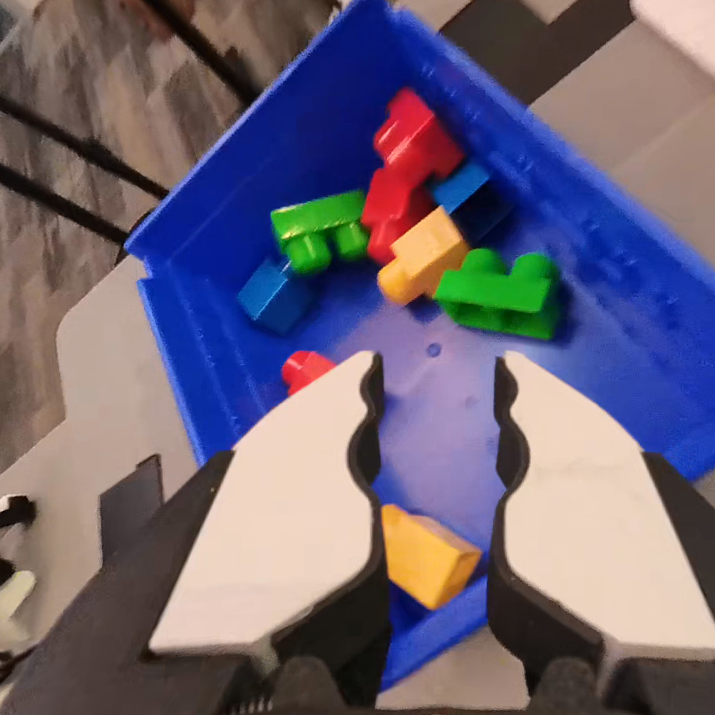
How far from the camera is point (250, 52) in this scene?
6.791ft

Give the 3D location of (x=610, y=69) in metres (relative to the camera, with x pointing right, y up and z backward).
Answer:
(0.162, 0.178, -0.308)

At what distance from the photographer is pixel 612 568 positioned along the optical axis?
64 millimetres

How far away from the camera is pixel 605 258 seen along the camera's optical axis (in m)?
0.217

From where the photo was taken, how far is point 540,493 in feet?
0.255

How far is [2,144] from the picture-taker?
10.242 ft

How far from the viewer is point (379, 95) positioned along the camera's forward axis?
1.093ft

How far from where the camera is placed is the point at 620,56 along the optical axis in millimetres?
306

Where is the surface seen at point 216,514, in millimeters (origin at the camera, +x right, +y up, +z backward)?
(-21, -25, -83)

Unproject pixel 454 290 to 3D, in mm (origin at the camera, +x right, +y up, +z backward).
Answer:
(58, 35, -279)

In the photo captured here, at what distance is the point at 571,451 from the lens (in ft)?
0.281

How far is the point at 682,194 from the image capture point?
257 mm
